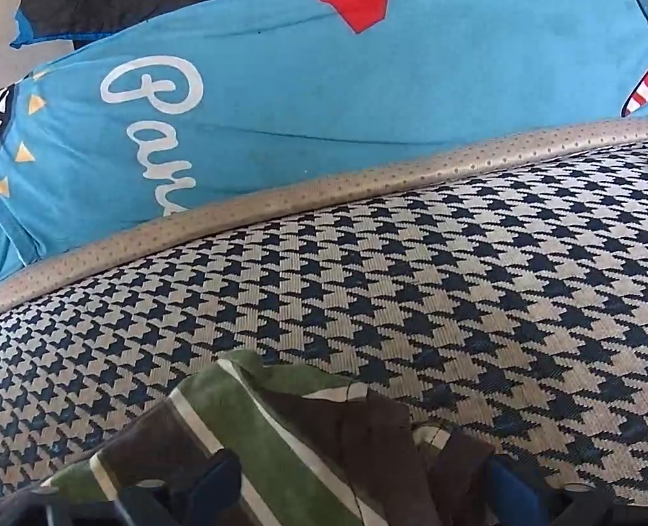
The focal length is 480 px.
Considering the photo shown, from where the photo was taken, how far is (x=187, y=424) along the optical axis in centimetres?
18.1

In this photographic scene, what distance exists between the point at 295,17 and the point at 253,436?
0.317 metres

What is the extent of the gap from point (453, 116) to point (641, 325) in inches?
9.08

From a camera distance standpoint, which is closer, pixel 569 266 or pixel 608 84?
pixel 569 266

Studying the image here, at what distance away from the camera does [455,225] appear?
290 millimetres

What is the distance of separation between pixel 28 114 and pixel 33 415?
261 mm

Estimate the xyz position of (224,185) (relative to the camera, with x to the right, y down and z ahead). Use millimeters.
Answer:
(-78, -62, 374)

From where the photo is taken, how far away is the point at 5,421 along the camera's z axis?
244 millimetres

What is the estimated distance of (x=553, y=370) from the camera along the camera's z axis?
0.614 feet

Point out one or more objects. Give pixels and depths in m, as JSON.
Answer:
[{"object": "long blue bolster", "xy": [358, 68], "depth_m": 0.355}, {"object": "striped garment", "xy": [293, 460], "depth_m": 0.140}]

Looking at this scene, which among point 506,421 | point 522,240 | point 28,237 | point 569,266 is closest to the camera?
point 506,421

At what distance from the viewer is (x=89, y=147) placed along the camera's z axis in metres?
0.358

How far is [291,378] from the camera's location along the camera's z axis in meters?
0.187

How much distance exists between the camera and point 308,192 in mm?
359

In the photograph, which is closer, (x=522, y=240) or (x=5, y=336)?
(x=522, y=240)

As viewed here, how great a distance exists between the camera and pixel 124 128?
358 mm

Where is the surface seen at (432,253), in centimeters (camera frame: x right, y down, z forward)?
(6.2, -0.6, 27.0)

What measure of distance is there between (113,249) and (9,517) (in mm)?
318
